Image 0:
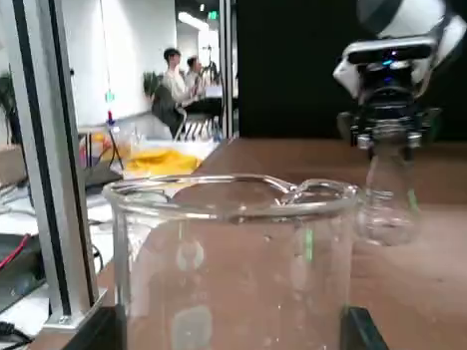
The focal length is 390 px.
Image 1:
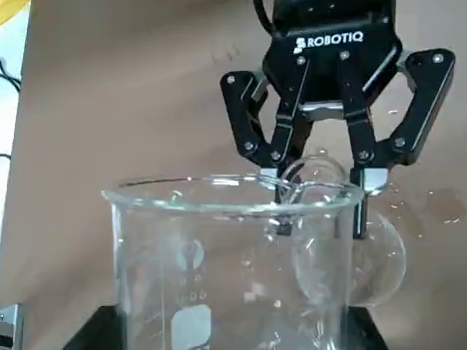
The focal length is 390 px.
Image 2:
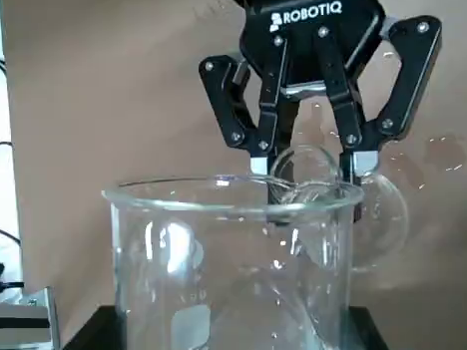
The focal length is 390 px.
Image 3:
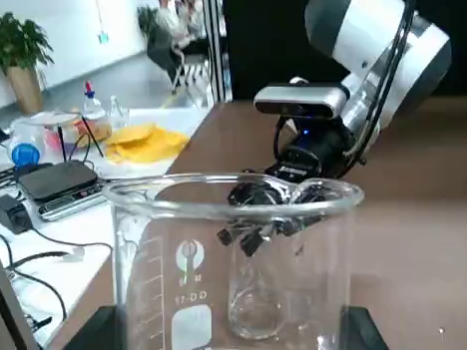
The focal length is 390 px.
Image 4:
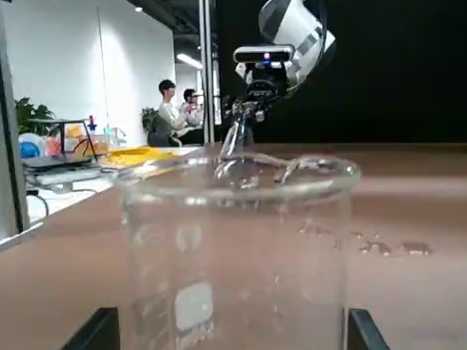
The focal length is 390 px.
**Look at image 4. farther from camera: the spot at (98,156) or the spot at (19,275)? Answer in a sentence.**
It's the spot at (98,156).

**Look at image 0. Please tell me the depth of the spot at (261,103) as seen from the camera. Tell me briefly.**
155.7cm, roughly.

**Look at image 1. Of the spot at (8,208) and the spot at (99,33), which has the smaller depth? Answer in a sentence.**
The spot at (8,208) is closer.

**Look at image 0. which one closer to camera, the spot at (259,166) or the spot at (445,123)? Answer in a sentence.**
The spot at (259,166) is in front.

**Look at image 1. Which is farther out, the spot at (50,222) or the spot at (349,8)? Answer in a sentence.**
The spot at (50,222), it's more distant.

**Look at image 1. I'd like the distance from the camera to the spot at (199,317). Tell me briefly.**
About 13.6cm from the camera.

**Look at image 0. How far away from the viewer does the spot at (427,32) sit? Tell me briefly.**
Looks like 52.2cm.

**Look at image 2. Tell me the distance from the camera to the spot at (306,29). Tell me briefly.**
20.0cm or so.

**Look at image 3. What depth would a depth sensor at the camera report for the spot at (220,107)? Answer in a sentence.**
Its depth is about 141.6cm.

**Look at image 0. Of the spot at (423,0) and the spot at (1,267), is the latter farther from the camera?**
no

